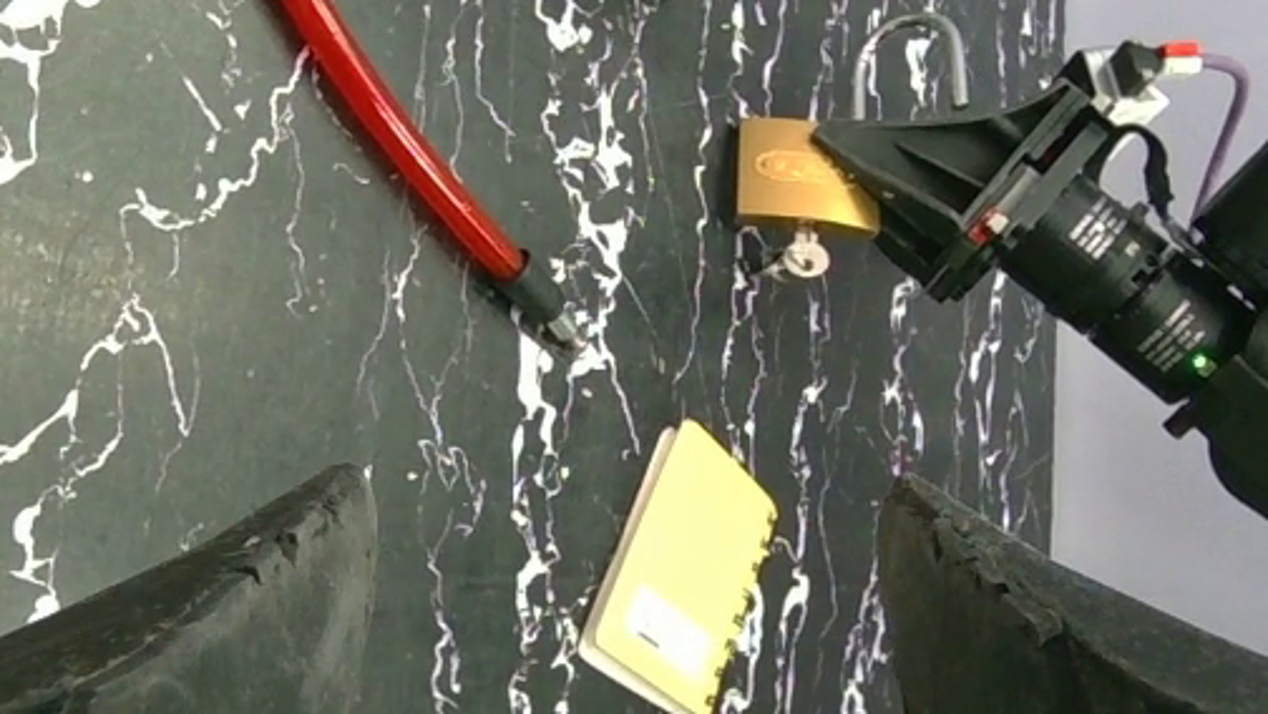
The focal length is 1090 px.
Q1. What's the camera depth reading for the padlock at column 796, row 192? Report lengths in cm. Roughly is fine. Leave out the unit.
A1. 50

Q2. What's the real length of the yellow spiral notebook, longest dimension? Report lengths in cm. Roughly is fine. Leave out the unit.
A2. 11

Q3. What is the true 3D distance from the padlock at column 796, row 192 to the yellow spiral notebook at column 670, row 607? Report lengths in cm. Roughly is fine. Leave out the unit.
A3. 19

